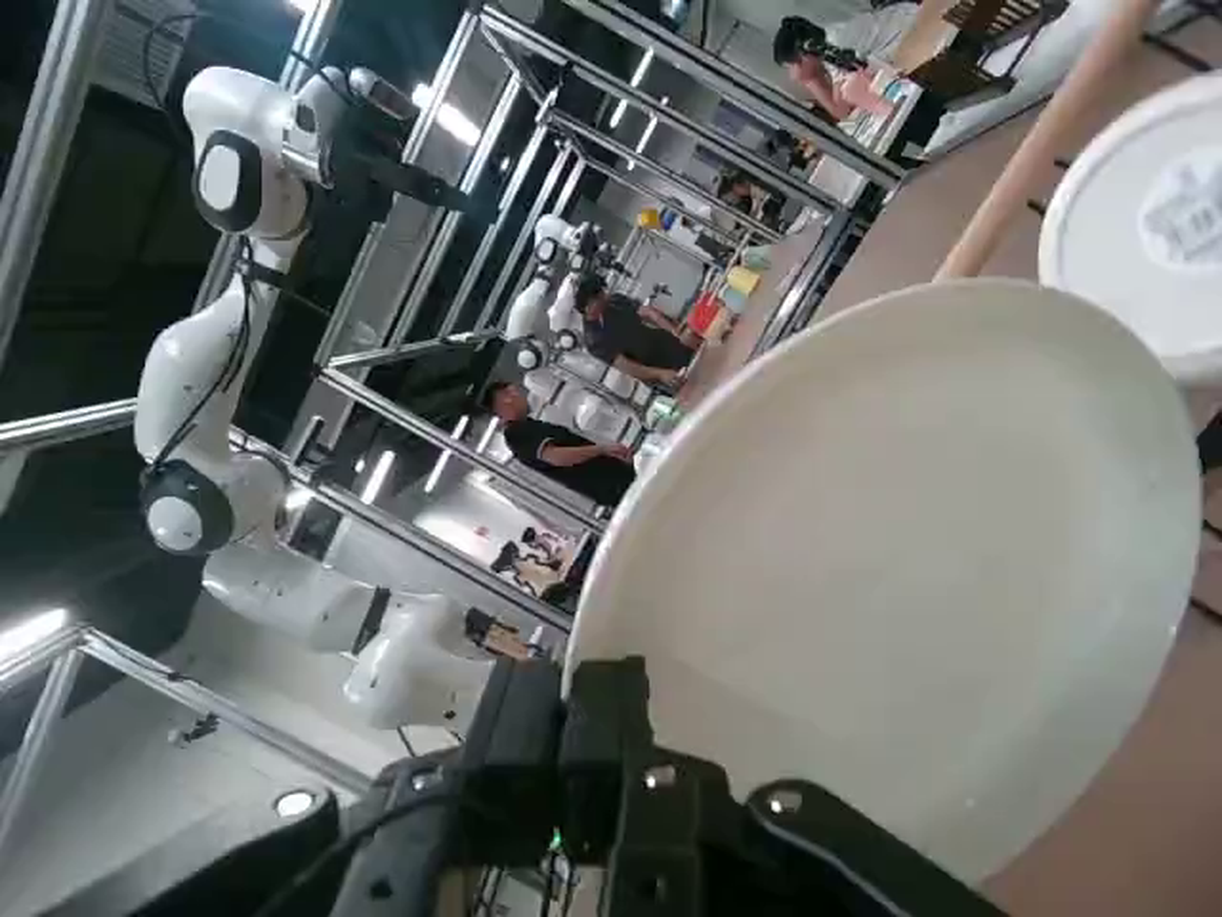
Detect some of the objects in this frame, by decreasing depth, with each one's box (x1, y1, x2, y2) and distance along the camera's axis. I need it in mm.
metal frame: [327, 331, 498, 371], 2563 mm
metal frame: [319, 369, 605, 533], 2316 mm
metal frame: [752, 210, 853, 357], 2056 mm
metal frame: [0, 627, 372, 858], 1806 mm
metal frame: [563, 0, 905, 189], 1452 mm
metal frame: [0, 397, 136, 457], 1328 mm
metal frame: [0, 0, 109, 365], 1010 mm
wooden stick: [936, 0, 1159, 281], 272 mm
white round lid: [1039, 75, 1222, 382], 222 mm

